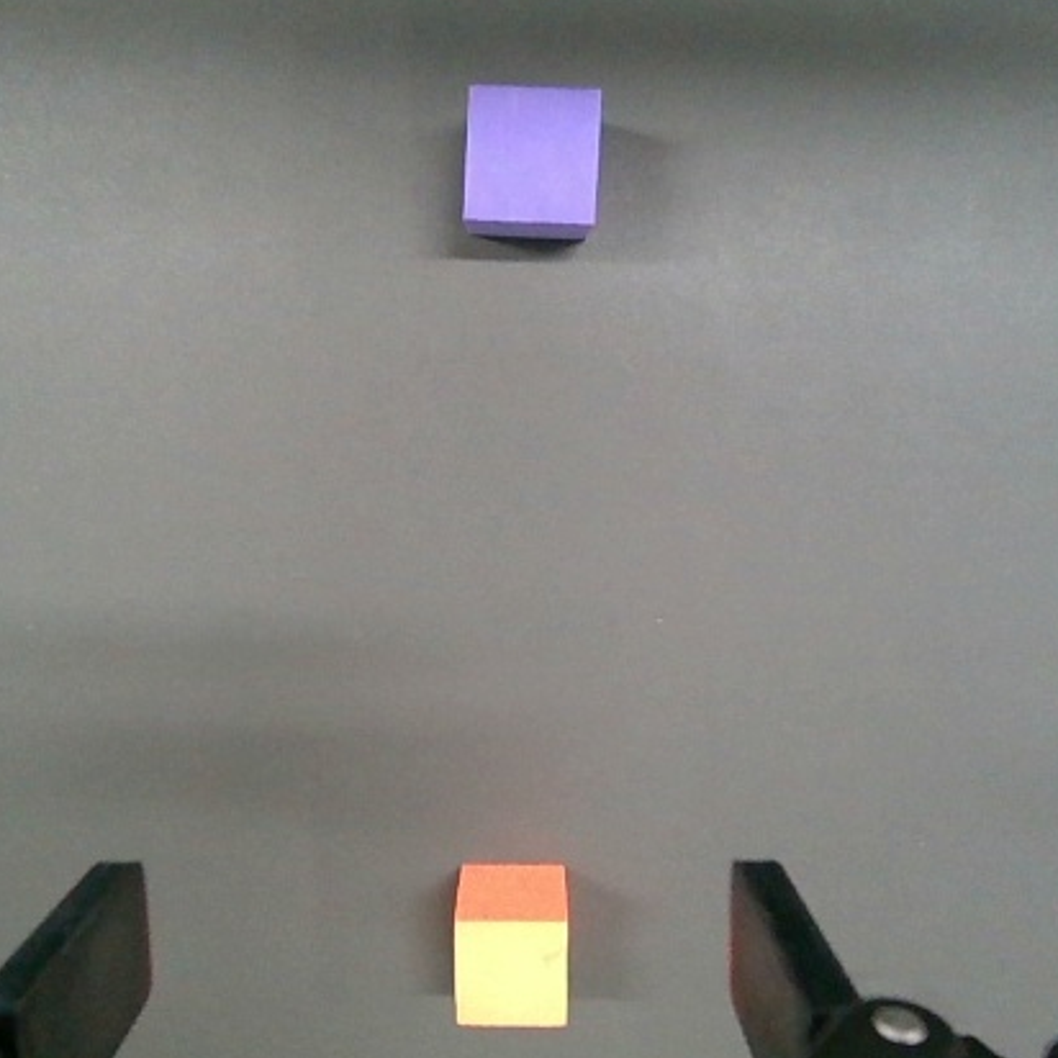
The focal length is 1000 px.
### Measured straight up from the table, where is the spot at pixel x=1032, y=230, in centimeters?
Approximately 0 centimetres

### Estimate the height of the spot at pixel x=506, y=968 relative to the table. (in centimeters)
Approximately 6 centimetres

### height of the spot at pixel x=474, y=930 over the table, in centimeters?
Approximately 6 centimetres

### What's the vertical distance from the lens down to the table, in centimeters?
Approximately 53 centimetres

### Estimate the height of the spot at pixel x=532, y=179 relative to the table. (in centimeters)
Approximately 6 centimetres

